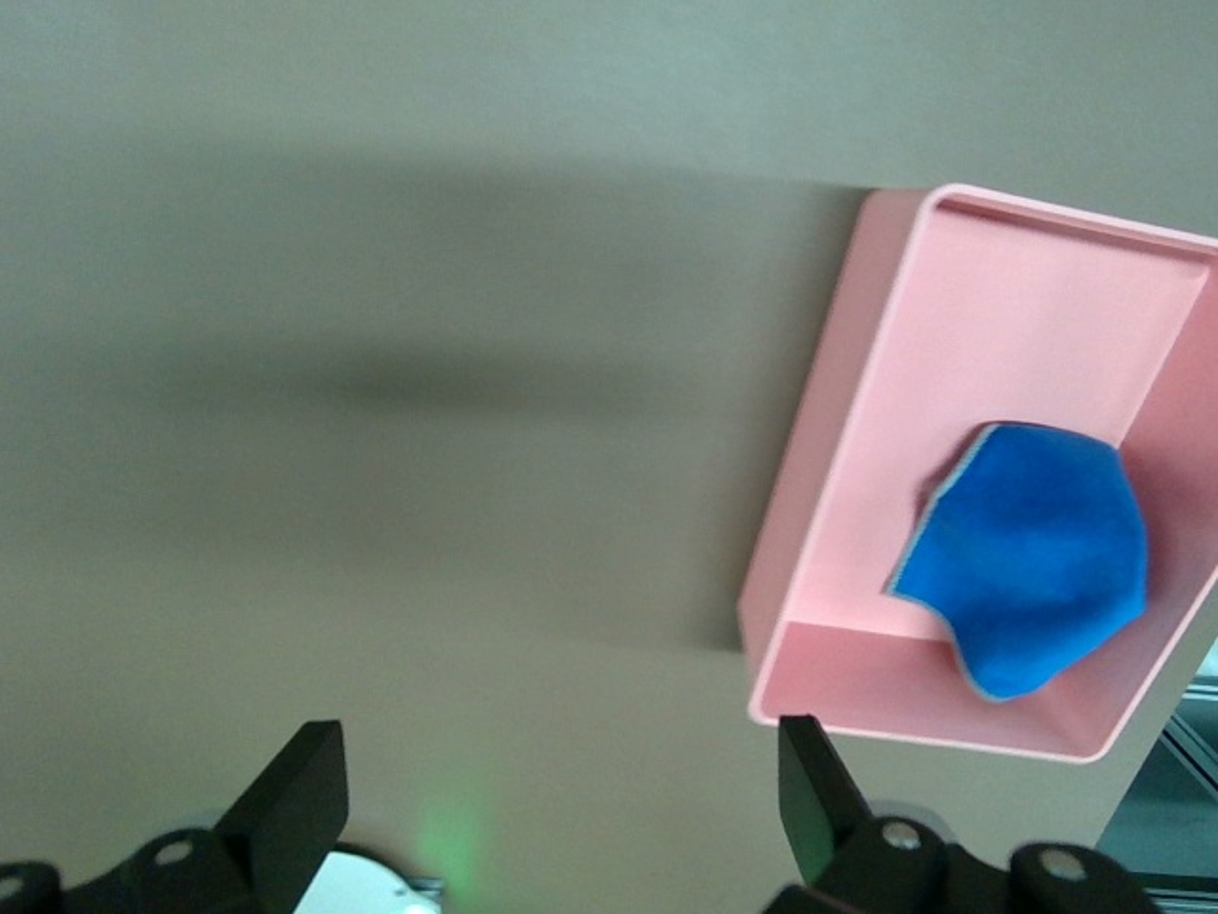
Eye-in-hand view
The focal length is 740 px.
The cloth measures 15.1cm across.
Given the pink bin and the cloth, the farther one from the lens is the pink bin.
